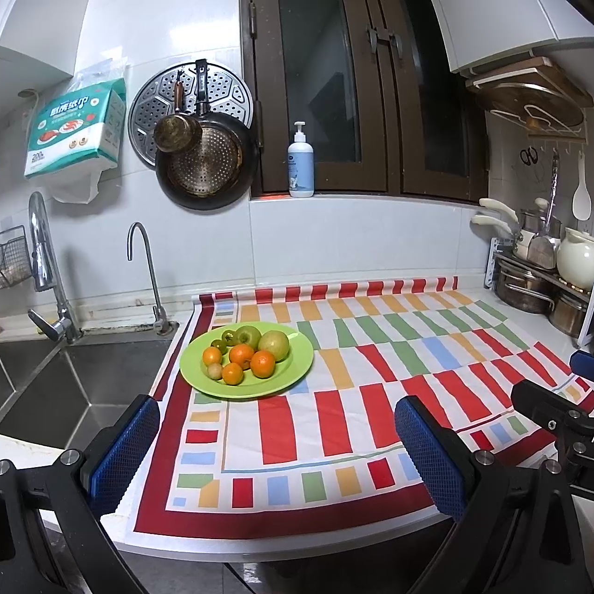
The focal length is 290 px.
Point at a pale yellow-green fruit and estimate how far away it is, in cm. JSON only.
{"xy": [274, 345], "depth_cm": 44.5}
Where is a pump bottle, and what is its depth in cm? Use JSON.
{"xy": [300, 163], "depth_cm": 58.8}
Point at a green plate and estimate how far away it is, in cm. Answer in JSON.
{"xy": [301, 360], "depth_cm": 44.7}
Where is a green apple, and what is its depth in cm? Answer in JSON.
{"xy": [249, 336], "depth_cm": 47.0}
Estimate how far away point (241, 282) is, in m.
0.695
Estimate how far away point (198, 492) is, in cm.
25.4
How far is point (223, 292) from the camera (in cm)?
67.3
